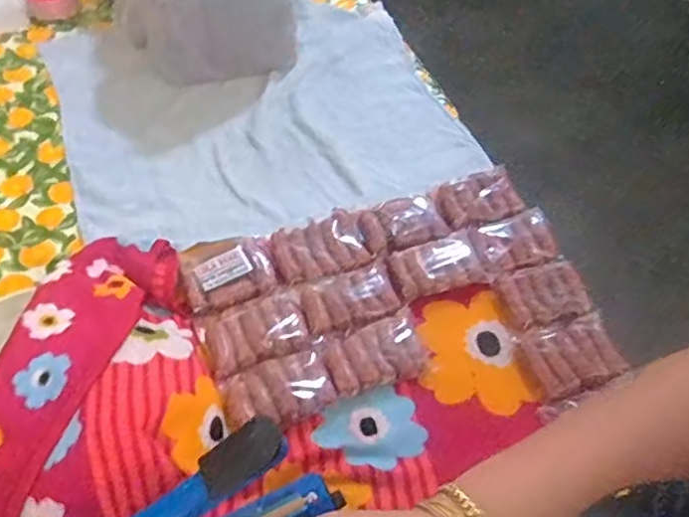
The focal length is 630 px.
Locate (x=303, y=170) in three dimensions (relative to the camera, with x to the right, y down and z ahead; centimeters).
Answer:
(-6.8, -14.9, 106.9)

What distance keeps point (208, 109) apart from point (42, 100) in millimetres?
282

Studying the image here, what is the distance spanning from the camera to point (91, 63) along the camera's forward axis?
1.225 meters

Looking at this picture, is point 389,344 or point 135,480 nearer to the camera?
point 135,480

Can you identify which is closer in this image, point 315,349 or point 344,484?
point 344,484

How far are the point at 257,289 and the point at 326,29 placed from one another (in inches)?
25.87

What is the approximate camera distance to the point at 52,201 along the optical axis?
1005 mm

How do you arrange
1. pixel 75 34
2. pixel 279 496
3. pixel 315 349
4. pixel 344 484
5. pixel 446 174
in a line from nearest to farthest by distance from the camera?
1. pixel 279 496
2. pixel 344 484
3. pixel 315 349
4. pixel 446 174
5. pixel 75 34

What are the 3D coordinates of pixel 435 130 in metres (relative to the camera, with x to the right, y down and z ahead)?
(0.169, -0.236, 1.156)

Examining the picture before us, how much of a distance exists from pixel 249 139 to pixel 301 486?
0.631 metres

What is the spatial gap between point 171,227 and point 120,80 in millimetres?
398

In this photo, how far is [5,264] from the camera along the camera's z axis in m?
0.923

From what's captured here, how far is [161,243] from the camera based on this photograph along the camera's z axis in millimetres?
912

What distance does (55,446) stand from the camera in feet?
2.220

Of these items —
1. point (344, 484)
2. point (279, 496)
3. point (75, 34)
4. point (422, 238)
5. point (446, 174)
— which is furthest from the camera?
point (75, 34)

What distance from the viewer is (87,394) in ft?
2.325

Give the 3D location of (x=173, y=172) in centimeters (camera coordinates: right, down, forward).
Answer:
(-27.6, -13.9, 104.0)

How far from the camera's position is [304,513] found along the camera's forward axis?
2.089 feet

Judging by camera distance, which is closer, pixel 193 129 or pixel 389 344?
pixel 389 344

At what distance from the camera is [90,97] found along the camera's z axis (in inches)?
45.88

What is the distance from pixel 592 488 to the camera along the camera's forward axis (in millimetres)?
351

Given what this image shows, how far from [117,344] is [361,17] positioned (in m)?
0.898

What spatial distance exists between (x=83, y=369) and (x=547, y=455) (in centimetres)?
54.4
